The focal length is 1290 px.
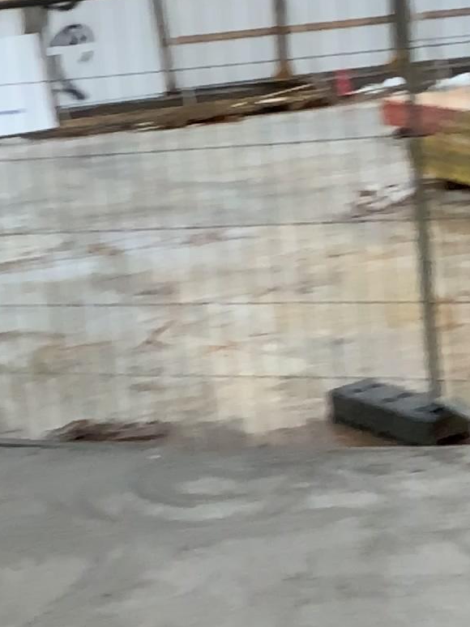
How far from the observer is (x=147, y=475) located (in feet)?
15.1

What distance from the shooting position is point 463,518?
12.6ft

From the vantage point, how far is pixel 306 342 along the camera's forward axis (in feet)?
16.0

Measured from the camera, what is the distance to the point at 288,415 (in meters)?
4.85

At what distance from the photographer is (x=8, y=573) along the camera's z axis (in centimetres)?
382

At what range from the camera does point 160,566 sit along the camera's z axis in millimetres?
3731

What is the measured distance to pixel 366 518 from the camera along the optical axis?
3932 millimetres
